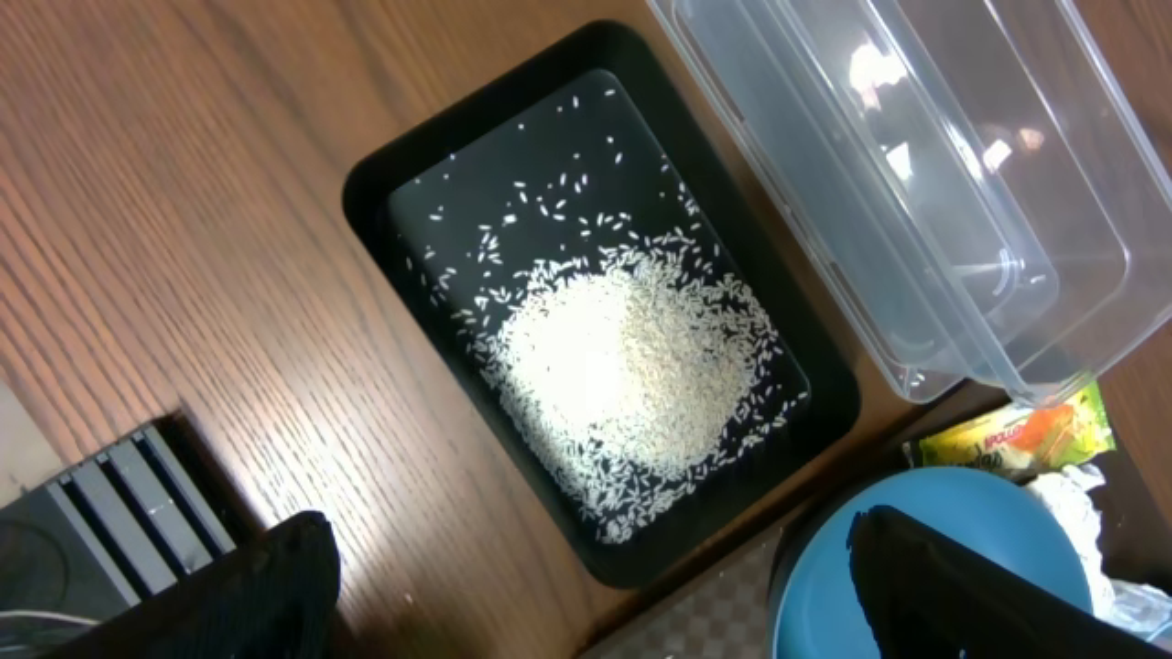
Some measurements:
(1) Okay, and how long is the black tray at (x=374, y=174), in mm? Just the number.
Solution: 291
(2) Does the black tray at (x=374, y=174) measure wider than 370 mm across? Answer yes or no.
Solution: No.
